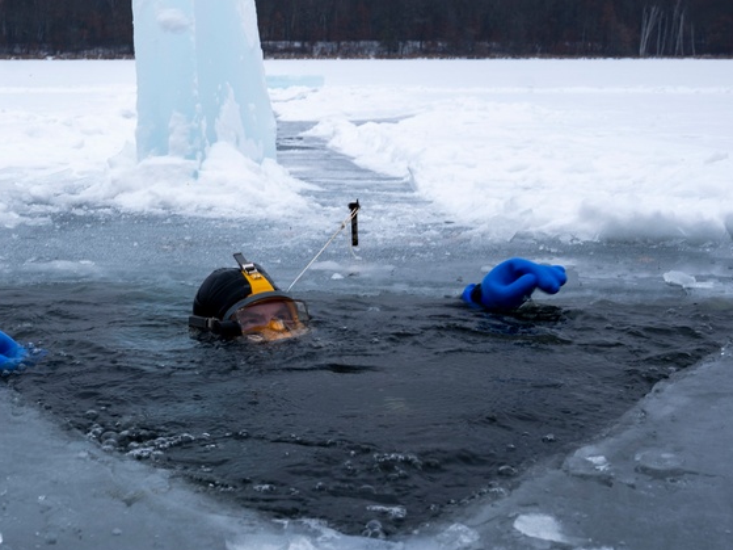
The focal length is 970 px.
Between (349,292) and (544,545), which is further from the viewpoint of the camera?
(349,292)

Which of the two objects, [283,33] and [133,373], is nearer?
[133,373]

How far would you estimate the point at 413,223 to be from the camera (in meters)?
7.89

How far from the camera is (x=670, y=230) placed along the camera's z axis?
726 cm

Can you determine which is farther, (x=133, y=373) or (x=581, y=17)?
(x=581, y=17)

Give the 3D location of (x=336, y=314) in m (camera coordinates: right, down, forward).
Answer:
(-0.16, 0.21, 5.21)

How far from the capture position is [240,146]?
10132 mm

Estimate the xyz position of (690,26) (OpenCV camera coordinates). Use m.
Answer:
(25.86, -19.83, 77.62)

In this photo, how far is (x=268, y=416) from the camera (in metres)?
3.77

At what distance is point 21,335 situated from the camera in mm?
4770

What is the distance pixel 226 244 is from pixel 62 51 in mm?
73024

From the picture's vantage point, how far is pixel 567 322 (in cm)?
513

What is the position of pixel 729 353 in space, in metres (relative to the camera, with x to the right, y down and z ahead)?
(1.71, 0.37, 4.65)

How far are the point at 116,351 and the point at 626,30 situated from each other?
79.3 meters

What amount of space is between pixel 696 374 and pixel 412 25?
76.1 m

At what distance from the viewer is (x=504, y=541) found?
9.46 ft

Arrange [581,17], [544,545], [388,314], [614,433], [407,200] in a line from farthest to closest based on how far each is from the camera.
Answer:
[581,17]
[407,200]
[388,314]
[614,433]
[544,545]

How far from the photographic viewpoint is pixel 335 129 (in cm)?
1732

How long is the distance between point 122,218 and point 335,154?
6.14m

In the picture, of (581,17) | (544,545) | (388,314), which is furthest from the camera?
(581,17)

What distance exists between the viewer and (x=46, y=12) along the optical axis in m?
76.0

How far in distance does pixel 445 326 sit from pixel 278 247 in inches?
85.4

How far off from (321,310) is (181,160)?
4.52 meters
